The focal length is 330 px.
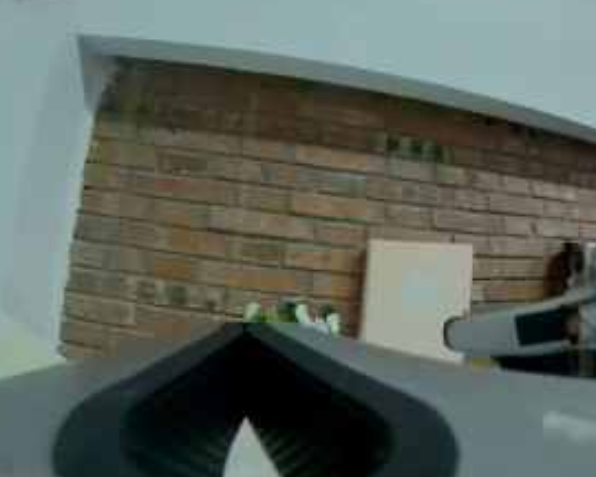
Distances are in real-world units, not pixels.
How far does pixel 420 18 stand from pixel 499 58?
23.4cm

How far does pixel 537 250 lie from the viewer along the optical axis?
907 millimetres

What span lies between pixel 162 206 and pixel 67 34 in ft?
1.36

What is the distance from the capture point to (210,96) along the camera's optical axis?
27.44 inches

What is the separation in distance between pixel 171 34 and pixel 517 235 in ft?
3.29

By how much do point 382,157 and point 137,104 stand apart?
1.960 feet

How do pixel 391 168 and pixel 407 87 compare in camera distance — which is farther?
pixel 391 168

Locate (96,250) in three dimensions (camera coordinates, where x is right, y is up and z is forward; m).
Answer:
(-0.428, -0.043, 0.647)

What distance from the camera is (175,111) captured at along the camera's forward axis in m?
0.68

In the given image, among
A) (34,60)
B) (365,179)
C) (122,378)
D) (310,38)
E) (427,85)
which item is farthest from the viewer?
(365,179)

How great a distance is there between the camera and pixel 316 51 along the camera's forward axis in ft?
1.97

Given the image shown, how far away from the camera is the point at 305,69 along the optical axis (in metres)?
0.64

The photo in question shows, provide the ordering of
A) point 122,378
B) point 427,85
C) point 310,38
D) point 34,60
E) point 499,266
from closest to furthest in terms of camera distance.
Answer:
point 122,378, point 34,60, point 310,38, point 427,85, point 499,266

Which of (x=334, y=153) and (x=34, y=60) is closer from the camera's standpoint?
(x=34, y=60)

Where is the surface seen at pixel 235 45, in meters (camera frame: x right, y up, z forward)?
(-0.113, 0.369, 0.560)

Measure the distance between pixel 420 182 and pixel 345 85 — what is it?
30.3 centimetres

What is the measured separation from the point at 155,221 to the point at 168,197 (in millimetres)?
60

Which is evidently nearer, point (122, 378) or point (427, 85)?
point (122, 378)

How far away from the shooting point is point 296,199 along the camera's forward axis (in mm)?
747

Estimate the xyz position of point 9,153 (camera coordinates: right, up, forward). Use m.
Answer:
(-0.485, 0.121, 0.425)

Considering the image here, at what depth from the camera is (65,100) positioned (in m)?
0.51

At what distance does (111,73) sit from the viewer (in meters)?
0.64

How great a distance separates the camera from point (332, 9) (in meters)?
0.60
